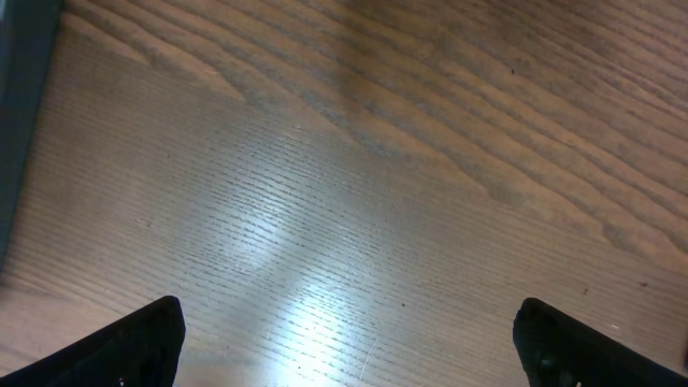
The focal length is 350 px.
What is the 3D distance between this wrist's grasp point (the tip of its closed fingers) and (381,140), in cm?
13.8

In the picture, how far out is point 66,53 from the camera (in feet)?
0.676

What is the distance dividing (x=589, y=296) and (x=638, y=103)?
129 mm

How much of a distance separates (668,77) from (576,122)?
0.175ft

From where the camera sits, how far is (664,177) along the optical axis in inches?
8.48

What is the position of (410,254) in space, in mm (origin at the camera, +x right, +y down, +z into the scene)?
(43, 40, 235)

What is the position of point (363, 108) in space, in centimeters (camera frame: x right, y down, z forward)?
(1.1, -5.2, 20.9)

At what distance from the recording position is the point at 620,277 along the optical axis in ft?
0.772

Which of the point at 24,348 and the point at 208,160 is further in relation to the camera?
the point at 24,348

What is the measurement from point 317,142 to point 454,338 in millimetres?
171

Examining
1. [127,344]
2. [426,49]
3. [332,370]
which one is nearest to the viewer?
[127,344]

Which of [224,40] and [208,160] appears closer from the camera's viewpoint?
[224,40]

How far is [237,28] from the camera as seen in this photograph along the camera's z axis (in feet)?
0.653

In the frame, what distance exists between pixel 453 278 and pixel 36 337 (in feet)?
1.038

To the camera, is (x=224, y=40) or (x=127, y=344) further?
(x=224, y=40)

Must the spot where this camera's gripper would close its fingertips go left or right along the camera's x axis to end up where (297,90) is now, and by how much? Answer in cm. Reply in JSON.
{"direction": "left", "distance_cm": 2.8}

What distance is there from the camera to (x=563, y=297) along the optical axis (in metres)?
0.241

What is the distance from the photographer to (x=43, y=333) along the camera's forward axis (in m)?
0.264

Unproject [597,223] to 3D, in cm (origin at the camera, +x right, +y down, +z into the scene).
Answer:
(16.3, 1.9, 22.5)

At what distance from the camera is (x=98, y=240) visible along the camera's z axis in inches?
9.45

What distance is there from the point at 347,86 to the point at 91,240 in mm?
205

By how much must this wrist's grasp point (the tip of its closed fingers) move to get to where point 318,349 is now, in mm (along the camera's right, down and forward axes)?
(-20, 82, 164)

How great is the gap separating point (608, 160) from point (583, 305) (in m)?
0.103

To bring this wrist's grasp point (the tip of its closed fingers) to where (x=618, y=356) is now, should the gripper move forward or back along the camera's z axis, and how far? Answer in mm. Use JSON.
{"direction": "back", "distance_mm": 32}

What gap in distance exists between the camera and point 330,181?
22.3 centimetres

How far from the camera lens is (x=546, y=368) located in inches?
3.23

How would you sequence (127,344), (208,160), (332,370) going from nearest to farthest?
(127,344) < (208,160) < (332,370)
